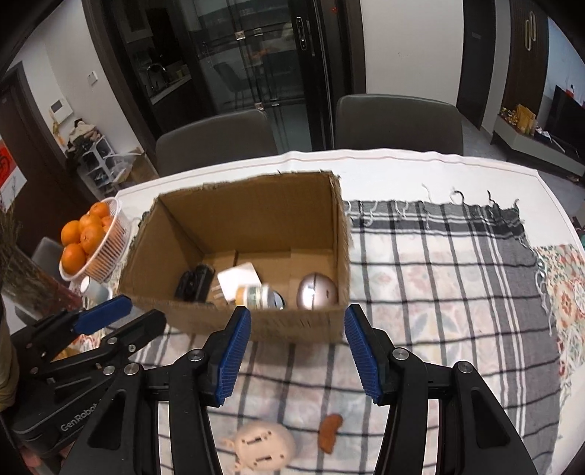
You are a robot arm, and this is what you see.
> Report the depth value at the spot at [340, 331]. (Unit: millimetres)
204
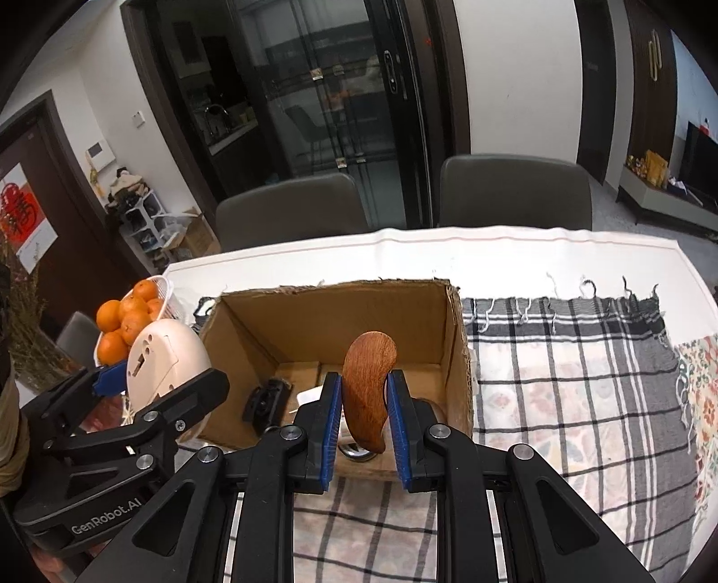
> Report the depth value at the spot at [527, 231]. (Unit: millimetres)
455
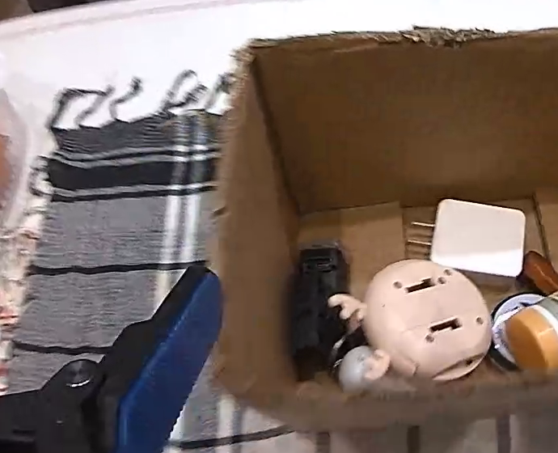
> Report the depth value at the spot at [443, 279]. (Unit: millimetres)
252
